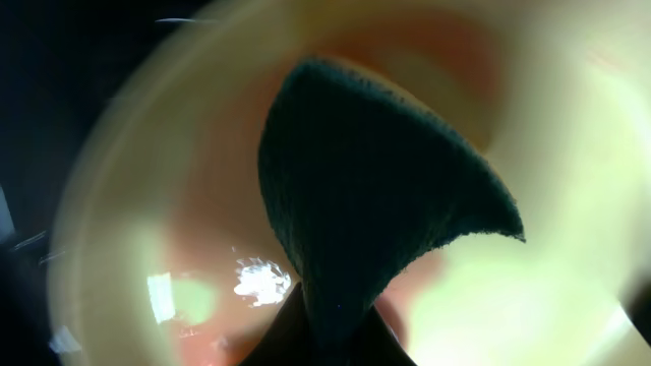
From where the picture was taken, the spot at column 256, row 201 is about 0.085 m away.
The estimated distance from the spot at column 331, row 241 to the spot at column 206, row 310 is 0.053 m.
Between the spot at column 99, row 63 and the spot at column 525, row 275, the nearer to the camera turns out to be the spot at column 99, row 63.
